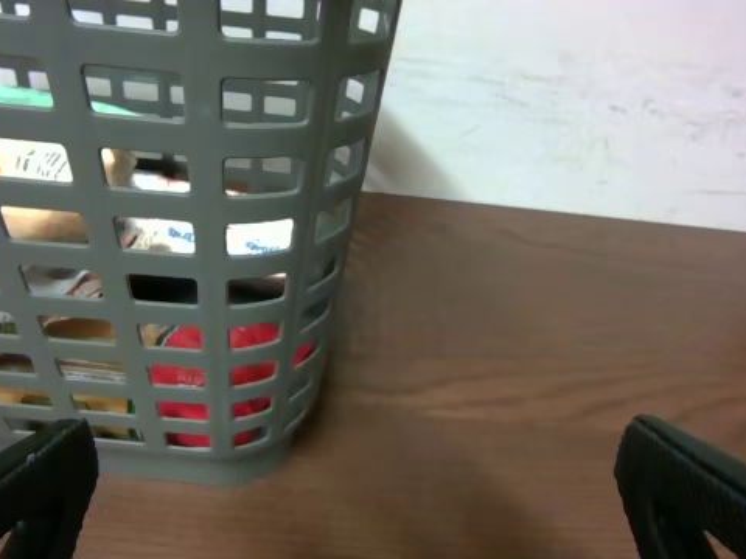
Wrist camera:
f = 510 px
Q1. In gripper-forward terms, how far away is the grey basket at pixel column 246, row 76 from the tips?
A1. 70 millimetres forward.

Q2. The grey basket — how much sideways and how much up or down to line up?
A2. Move 29 millimetres to the left and 64 millimetres up.

